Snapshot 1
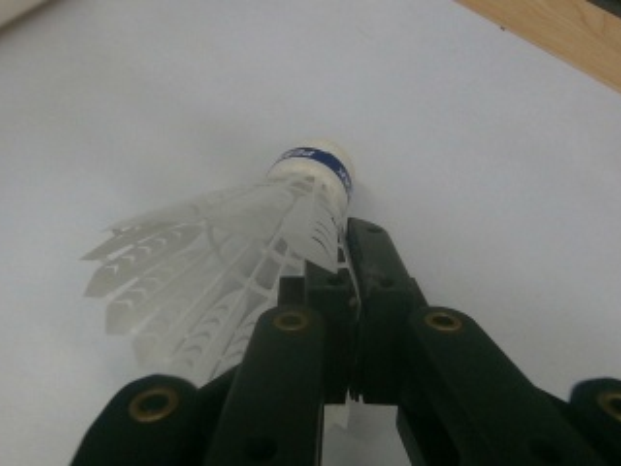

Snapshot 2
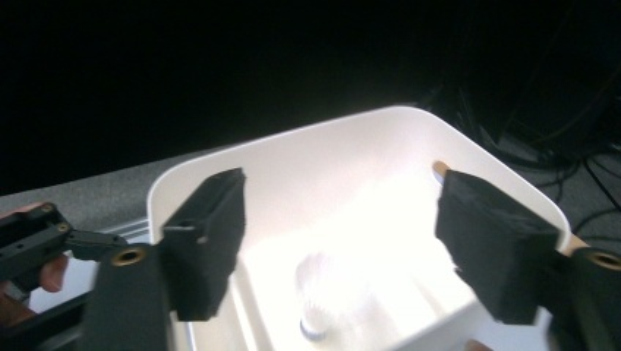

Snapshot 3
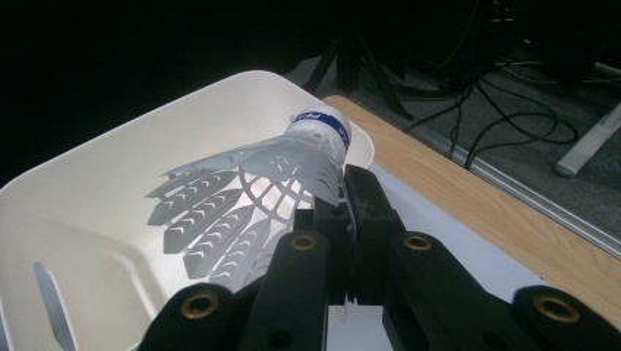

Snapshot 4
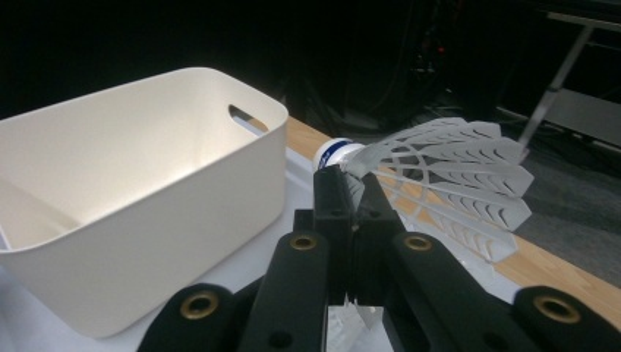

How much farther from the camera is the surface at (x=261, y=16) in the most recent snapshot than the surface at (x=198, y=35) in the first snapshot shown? 120.5 centimeters.
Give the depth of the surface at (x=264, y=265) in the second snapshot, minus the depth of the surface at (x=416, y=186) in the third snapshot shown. -8.5 centimeters.
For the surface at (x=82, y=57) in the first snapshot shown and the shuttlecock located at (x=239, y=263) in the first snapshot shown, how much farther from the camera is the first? 4.4 centimeters.
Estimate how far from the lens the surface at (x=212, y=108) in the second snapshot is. 117.0 centimeters.
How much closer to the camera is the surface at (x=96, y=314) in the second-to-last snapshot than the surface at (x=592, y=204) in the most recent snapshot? 110.9 centimeters.
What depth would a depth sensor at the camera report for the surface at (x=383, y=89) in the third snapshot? 144.6 centimeters.
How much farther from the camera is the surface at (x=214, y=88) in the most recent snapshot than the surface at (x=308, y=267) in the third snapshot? 34.3 centimeters.
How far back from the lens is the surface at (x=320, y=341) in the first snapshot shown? 6.9 centimeters.
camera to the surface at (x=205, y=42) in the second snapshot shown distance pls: 101.1 centimeters.
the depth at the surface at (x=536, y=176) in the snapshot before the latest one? 121.1 centimeters.
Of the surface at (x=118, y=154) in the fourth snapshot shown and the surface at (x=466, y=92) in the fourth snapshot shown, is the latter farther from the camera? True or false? True.
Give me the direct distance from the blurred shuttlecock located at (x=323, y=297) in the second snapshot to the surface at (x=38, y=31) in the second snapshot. 103.1 centimeters.
